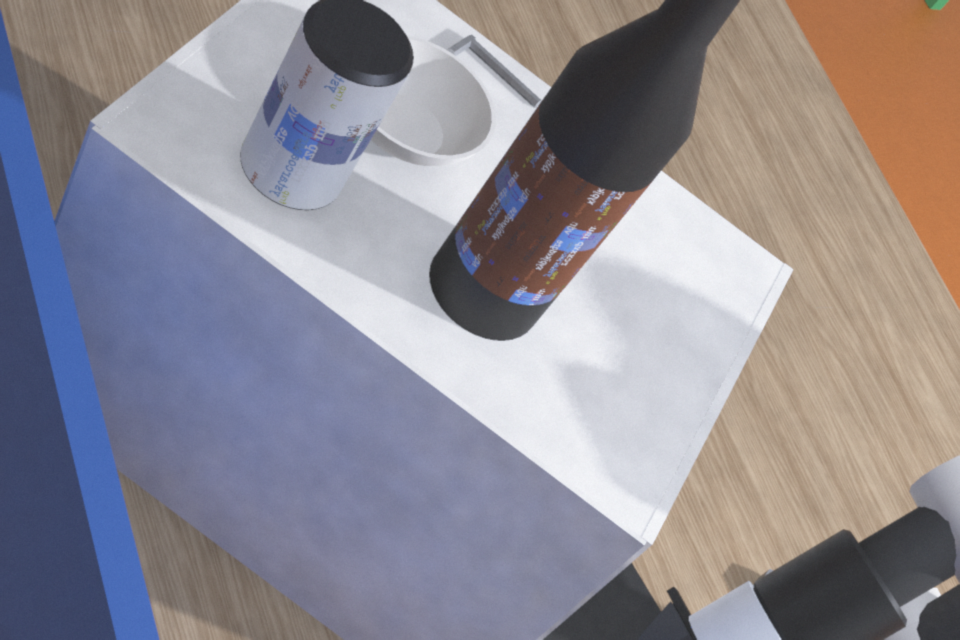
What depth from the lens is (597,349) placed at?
0.946 metres

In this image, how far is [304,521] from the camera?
1.012 meters

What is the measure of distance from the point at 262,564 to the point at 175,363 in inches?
7.13

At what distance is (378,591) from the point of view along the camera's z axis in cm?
102.3

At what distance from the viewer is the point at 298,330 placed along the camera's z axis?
896 millimetres

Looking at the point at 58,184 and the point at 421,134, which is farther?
the point at 58,184

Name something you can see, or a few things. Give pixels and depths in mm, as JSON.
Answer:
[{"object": "hex key", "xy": [495, 67], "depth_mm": 1051}]

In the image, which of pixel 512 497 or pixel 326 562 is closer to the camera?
pixel 512 497

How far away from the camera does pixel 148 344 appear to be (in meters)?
0.971

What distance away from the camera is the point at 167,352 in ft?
3.173

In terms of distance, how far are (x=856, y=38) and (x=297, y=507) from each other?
2.857 m

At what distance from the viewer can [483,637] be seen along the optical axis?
1.001 metres

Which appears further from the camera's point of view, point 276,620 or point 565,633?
point 565,633

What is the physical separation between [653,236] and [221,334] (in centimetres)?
30.5

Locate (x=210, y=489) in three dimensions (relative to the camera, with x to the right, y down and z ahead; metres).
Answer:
(-0.188, 0.118, 1.040)

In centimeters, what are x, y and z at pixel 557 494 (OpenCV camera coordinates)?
(4.6, 10.3, 88.1)

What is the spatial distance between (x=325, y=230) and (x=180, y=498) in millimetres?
270

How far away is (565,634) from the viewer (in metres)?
1.165
